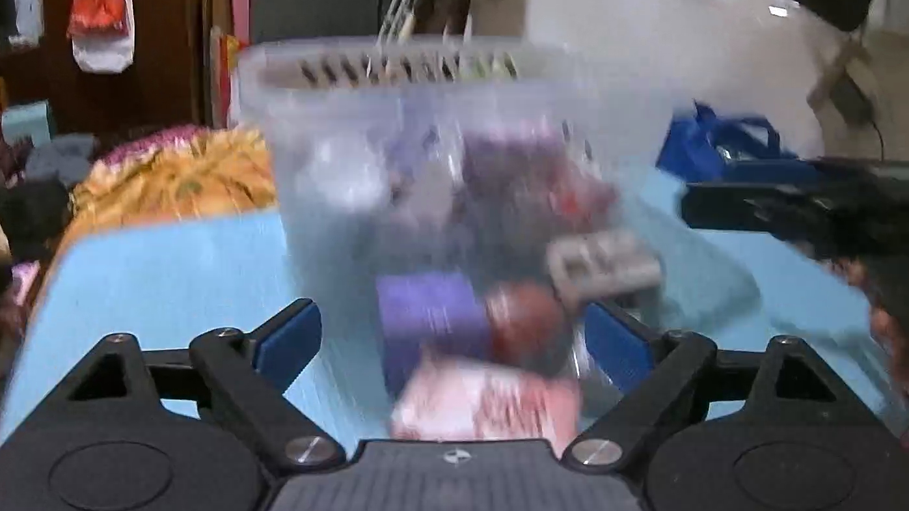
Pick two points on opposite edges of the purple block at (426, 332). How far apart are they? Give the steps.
True span ≈ 4.7 cm
Edge pixels: (383, 336), (489, 327)
Apparent span = √((489 - 383)² + (336 - 327)²) = 106 px
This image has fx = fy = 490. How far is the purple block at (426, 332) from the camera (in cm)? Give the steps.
Depth = focal length · true span / apparent span = 490 · 4.7 / 106 = 21.7 cm
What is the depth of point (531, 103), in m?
0.229
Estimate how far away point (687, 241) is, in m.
0.364
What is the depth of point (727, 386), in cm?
8.5
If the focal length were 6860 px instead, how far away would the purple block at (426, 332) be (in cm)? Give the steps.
Depth = focal length · true span / apparent span = 6860 · 4.7 / 106 = 304.2 cm
